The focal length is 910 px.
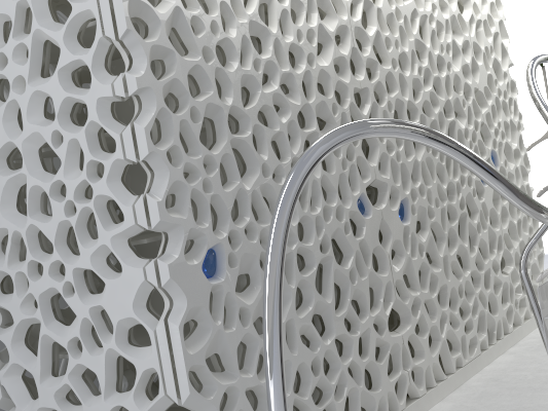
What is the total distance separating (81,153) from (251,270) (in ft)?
3.09

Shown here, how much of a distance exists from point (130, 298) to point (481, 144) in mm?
3981

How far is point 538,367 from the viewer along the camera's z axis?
6.19m

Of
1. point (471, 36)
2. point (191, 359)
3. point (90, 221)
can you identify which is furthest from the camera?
point (471, 36)

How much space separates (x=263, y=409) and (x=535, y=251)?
4.30m

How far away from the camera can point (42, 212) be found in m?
4.14

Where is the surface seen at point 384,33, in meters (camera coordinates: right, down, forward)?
(0.69, -1.08, 5.78)

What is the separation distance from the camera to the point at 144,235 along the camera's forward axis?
4348 millimetres

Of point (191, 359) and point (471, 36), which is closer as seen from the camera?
point (191, 359)

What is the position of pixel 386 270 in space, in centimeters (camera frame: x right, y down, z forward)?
(65, 38, 535)

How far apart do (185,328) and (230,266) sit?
55 cm

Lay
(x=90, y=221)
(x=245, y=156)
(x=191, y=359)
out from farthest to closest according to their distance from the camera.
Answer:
1. (x=245, y=156)
2. (x=90, y=221)
3. (x=191, y=359)

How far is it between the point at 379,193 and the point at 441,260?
2.75ft

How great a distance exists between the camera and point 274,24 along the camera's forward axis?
4651 mm

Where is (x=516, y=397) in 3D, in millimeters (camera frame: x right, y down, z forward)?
(1458, 1154, 5540)

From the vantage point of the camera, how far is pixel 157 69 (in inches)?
155

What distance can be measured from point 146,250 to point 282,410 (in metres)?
2.38

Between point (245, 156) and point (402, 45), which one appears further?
point (402, 45)

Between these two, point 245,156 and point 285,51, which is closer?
point 245,156

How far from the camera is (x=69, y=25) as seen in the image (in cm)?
381

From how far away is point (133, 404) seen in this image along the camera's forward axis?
384 centimetres

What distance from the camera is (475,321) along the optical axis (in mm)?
6390

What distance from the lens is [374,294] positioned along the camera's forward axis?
17.2 feet
